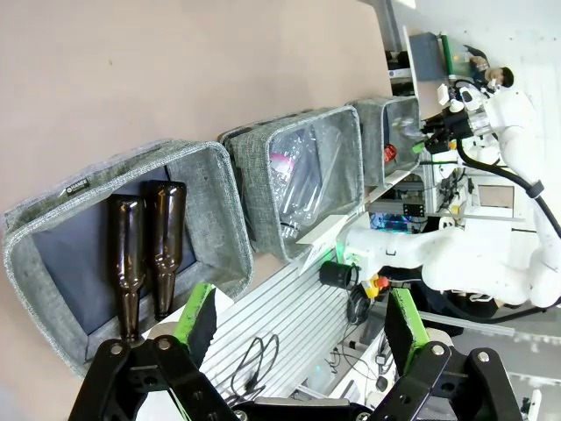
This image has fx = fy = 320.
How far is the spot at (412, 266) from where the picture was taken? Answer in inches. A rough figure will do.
38 in
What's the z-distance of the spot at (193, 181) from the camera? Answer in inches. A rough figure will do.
17 in
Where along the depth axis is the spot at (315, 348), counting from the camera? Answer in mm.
1013 mm
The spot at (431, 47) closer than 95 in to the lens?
yes
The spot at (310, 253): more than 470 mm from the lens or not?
yes
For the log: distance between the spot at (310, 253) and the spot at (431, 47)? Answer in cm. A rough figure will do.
168 cm
